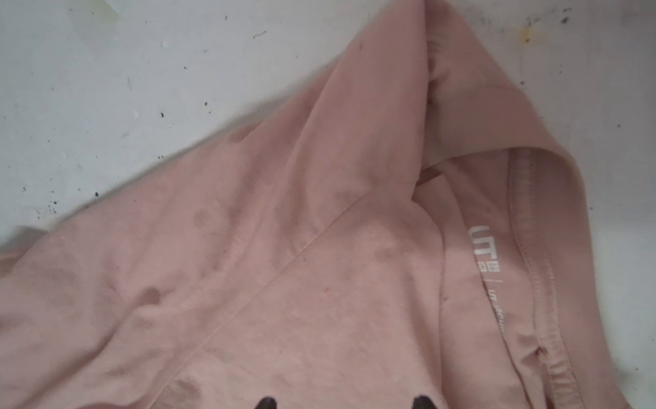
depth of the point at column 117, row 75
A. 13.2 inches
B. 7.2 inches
B

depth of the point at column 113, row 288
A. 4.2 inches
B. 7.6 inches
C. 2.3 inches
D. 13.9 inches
B

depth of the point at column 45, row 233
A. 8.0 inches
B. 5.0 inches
A

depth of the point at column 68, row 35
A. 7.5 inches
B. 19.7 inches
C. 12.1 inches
A

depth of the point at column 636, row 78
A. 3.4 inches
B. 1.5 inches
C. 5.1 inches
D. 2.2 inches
C

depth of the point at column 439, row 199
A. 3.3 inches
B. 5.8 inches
B

